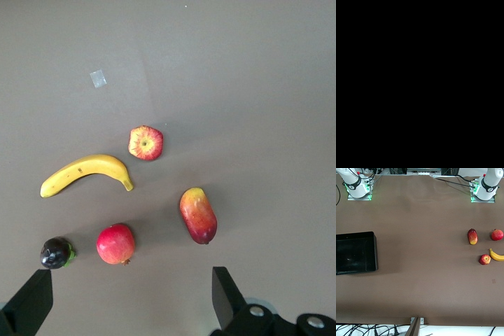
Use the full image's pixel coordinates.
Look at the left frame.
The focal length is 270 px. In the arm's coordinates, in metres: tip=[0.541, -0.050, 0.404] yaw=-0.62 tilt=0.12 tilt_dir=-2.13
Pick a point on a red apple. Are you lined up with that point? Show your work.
Red apple: at (146, 143)
Where the gripper would land: (144, 160)
Gap right in the image ~ 0.004 m
Gap up in the image ~ 0.042 m
Image right, in the arm's axes = (cos(yaw), sin(yaw)) = (cos(-0.62), sin(-0.62)) = (0.814, -0.581)
Image up, in the arm's axes = (-sin(yaw), cos(yaw)) = (0.581, 0.814)
Move = gap right * image right + gap up * image up = 0.004 * (0.814, -0.581) + 0.042 * (0.581, 0.814) = (0.028, 0.032) m
New position = tip + move = (0.541, -0.050) + (0.028, 0.032) = (0.569, -0.018) m
Length of the move = sqrt(0.028**2 + 0.032**2) = 0.043 m
Lined up (within 0.02 m)? 0.043 >= 0.02, so no
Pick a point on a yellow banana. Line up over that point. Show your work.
Yellow banana: at (82, 171)
Where the gripper would land: (144, 160)
Gap right in the image ~ -0.121 m
Gap up in the image ~ -0.014 m
Image right, in the arm's axes = (cos(yaw), sin(yaw)) = (cos(-0.62), sin(-0.62)) = (0.814, -0.581)
Image up, in the arm's axes = (-sin(yaw), cos(yaw)) = (0.581, 0.814)
Move = gap right * image right + gap up * image up = -0.121 * (0.814, -0.581) + (-0.014) * (0.581, 0.814) = (-0.107, 0.059) m
New position = tip + move = (0.541, -0.050) + (-0.107, 0.059) = (0.434, 0.009) m
Length of the move = sqrt((-0.107)**2 + 0.059**2) = 0.122 m
Lined up before moving (within 0.02 m)? 0.122 >= 0.02, so no
